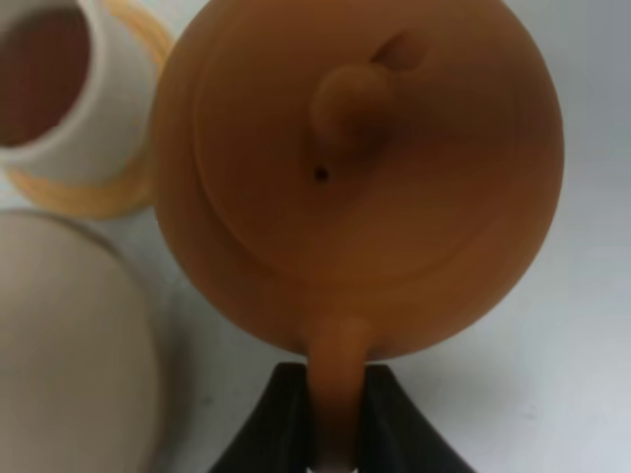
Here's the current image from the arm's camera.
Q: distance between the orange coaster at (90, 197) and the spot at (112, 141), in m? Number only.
0.024
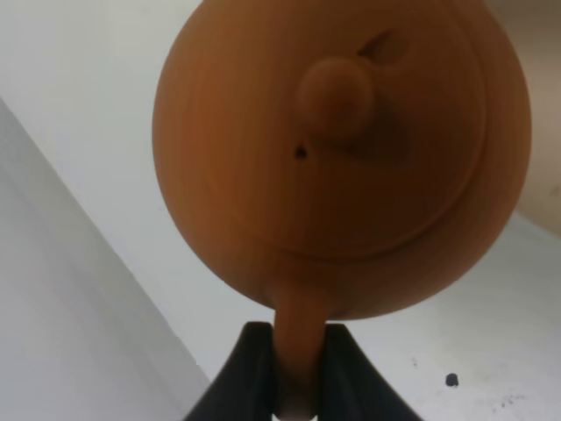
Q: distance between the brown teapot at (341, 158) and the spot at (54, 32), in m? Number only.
0.280
